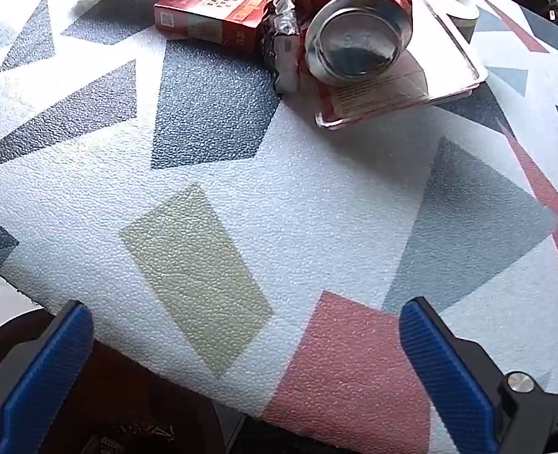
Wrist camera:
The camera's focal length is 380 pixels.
<question>I'm trying to figure out if the spot at pixel (279,11) or the spot at pixel (217,227) is closer to the camera. Which?</question>
<answer>the spot at pixel (217,227)</answer>
<question>Depth to the spot at pixel (247,44), please.</question>
<answer>25.4 centimetres</answer>
<question>From this vantage point, how far off is the spot at pixel (454,431)?</question>
<answer>7.7 centimetres</answer>
<question>How far does the camera sit from the spot at pixel (549,177)?</question>
<answer>24.2 centimetres</answer>
